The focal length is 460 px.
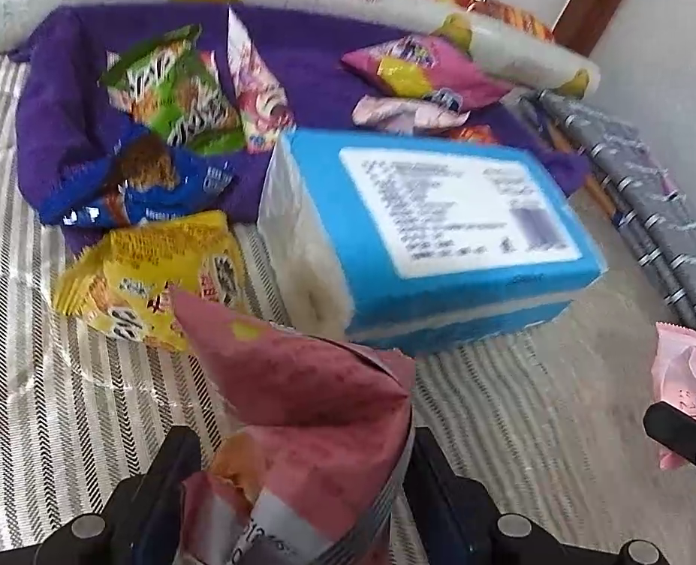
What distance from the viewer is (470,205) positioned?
19.2 centimetres

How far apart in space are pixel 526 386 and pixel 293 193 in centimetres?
15.2

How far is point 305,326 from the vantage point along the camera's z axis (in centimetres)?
18.5

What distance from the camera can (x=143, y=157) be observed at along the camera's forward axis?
147 mm

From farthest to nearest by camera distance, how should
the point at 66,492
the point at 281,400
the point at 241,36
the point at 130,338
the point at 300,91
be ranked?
the point at 300,91 → the point at 241,36 → the point at 130,338 → the point at 66,492 → the point at 281,400

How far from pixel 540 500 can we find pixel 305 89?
0.983 feet

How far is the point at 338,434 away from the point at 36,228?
0.178 meters

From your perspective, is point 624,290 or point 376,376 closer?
point 376,376

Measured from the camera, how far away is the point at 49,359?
149mm

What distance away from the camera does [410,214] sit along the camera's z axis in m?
0.174

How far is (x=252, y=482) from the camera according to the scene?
8.8 cm

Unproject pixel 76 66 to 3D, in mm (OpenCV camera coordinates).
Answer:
(-152, -130, 212)

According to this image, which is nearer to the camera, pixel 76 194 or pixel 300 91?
pixel 76 194

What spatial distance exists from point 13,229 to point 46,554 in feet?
0.579

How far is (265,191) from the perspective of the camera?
0.202 meters

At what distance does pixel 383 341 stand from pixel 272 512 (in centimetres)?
9.9

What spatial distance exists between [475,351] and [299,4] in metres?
0.304

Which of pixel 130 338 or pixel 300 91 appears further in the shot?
pixel 300 91

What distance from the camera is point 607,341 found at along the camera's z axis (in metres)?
0.276

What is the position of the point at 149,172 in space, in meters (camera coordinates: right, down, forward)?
(-0.071, -0.041, 0.154)

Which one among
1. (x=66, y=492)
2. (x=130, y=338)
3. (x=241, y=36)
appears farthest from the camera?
(x=241, y=36)

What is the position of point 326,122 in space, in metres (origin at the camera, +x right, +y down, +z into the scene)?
(-0.012, -0.107, 0.296)

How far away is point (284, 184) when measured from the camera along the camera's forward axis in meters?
0.183
